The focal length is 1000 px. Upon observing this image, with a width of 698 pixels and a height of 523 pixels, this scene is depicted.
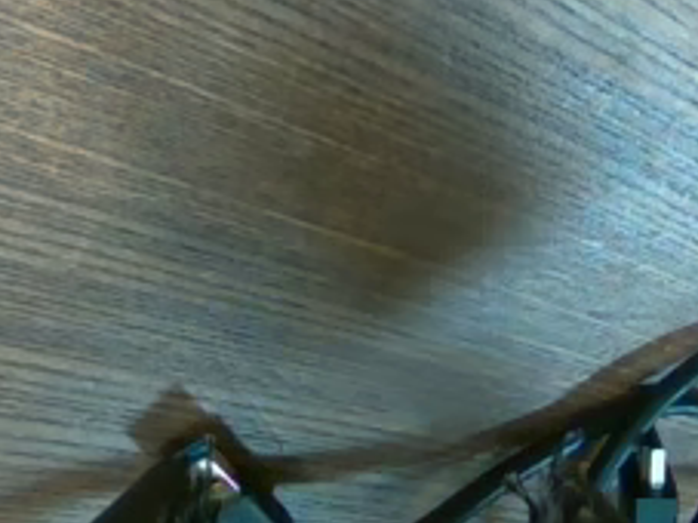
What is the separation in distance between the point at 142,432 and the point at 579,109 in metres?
0.097

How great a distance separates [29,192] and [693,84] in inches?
4.92

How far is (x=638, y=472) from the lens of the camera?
0.764ft

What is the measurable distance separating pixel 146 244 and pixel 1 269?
0.022 metres

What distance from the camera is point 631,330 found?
218mm

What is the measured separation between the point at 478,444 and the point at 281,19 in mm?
106

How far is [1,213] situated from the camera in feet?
0.482

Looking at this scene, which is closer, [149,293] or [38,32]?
[38,32]

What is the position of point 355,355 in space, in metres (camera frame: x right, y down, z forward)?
(0.001, 0.017, 0.188)

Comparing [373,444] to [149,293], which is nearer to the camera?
[149,293]

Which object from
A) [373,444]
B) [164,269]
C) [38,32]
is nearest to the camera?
[38,32]

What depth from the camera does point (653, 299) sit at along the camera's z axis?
0.709 feet

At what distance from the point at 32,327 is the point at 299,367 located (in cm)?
4.9

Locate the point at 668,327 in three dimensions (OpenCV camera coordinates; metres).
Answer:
(0.072, 0.014, 0.223)

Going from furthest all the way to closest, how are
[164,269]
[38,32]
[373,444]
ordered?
[373,444] → [164,269] → [38,32]

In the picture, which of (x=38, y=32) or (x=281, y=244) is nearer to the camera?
(x=38, y=32)

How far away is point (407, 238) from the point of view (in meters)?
0.180

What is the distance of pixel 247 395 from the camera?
0.182m

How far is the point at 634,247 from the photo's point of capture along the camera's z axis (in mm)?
206

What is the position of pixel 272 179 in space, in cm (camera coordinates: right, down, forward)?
(-1.2, -1.4, 16.3)

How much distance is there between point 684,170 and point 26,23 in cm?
13.1

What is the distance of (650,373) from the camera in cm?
22.8

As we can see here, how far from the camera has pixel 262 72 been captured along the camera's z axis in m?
0.153
